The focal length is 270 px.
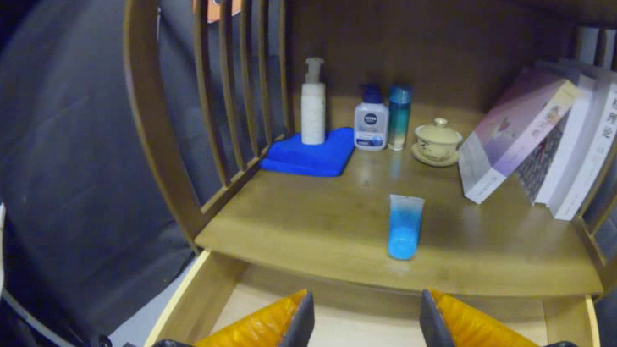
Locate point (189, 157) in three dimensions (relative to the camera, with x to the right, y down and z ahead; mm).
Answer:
(-563, -87, 1179)

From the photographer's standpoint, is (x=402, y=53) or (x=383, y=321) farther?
(x=402, y=53)

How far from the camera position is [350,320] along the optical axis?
1.037 ft

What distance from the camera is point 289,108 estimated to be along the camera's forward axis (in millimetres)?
537

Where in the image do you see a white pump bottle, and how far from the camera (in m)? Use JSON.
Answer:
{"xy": [312, 103], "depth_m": 0.476}

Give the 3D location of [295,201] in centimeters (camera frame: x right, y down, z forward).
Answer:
(-1.9, 4.4, 38.2)

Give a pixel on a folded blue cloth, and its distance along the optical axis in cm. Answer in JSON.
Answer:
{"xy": [309, 155], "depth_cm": 44.3}

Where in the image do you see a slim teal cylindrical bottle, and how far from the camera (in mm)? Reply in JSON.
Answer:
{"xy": [399, 118], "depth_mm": 458}

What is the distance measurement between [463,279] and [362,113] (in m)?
0.344

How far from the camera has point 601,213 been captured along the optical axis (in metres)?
0.192

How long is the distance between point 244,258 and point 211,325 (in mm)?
147

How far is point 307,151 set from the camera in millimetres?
457

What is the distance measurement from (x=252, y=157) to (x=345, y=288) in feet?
0.922

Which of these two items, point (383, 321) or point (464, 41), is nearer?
point (383, 321)

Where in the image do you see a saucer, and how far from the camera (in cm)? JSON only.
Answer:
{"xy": [437, 160], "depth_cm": 42.1}

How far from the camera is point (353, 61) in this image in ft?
1.481

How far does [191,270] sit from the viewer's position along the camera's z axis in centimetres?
30.3

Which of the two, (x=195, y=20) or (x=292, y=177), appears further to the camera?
(x=292, y=177)

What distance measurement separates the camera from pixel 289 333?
0.096 meters

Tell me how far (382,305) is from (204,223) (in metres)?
0.277

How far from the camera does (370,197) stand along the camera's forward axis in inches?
14.67

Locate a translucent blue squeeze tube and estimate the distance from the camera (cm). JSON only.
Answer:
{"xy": [404, 228], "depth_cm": 27.1}
